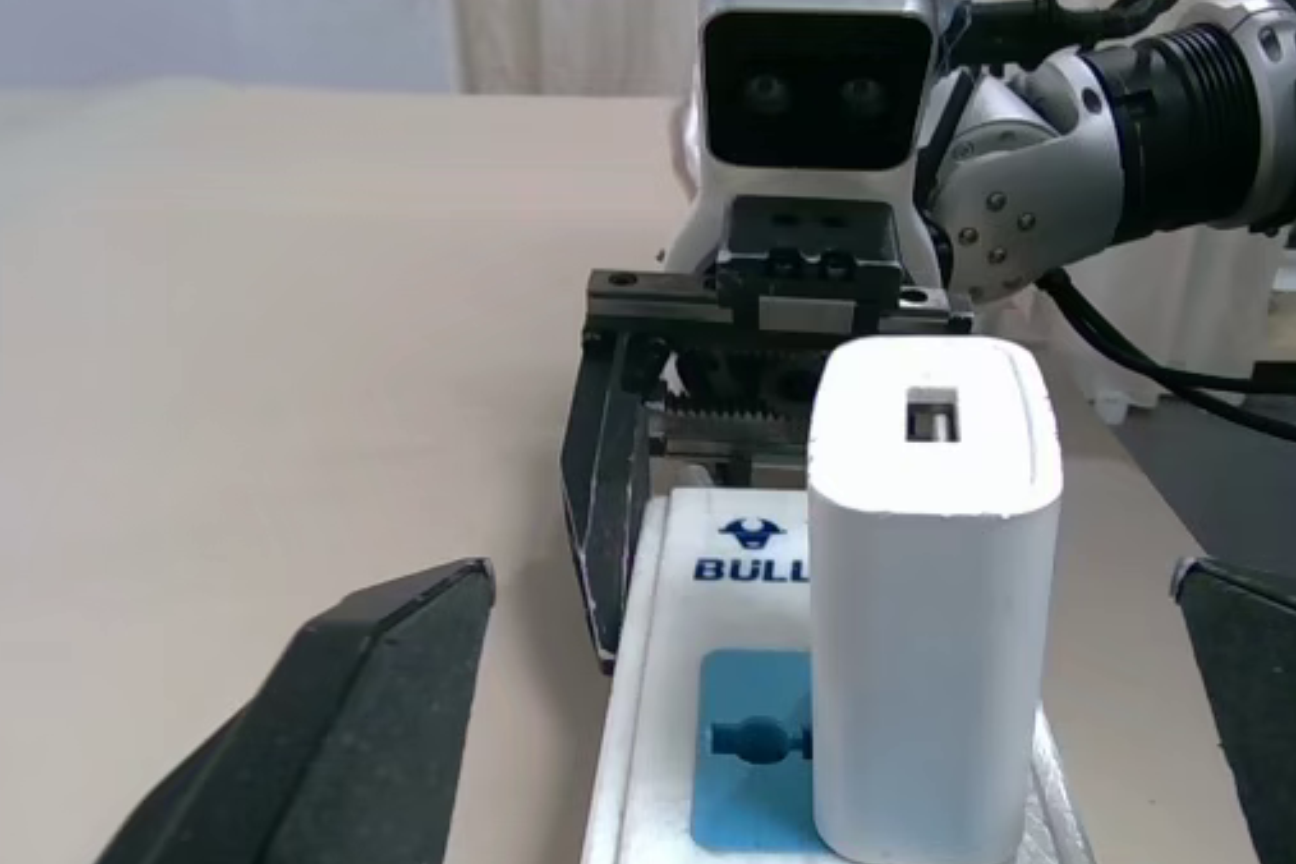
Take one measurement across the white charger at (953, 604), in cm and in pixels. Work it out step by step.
Physical size: about 2.3 cm
Edge pixels: (811, 604), (1046, 604)
Size in pixels = 1046 - 811 = 235 px
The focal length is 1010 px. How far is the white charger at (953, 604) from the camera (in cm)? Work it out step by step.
Depth = focal length * physical size / size in pixels = 1010 * 2.3 / 235 = 9.9 cm
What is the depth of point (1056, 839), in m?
0.113
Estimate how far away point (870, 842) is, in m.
0.109
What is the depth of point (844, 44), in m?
0.169
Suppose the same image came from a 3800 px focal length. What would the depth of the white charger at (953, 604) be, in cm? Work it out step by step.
Depth = focal length * physical size / size in pixels = 3800 * 2.3 / 235 = 37.2 cm
